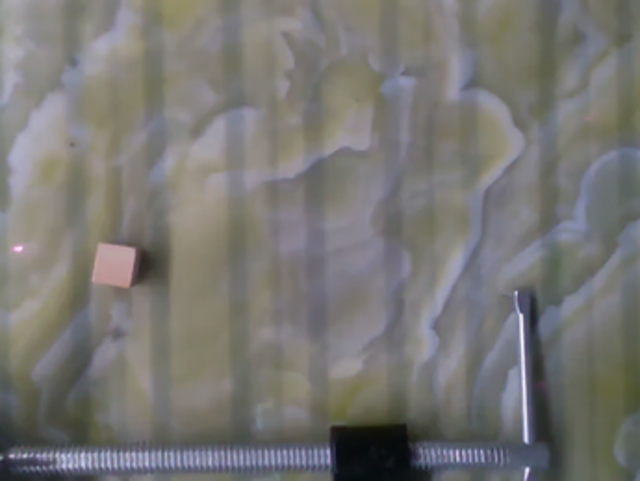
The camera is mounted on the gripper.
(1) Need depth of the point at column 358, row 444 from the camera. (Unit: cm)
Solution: Its depth is about 38.2cm.
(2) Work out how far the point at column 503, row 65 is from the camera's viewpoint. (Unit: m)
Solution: Estimated at 0.413m.
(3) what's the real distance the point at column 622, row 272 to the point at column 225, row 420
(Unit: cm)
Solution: I'd say 20.6cm.
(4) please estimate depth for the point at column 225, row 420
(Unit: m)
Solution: Roughly 0.402m from the viewpoint.
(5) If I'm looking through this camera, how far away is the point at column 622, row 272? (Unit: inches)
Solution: The point at column 622, row 272 sits about 16.1in away.
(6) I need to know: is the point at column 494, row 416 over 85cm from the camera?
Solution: No.
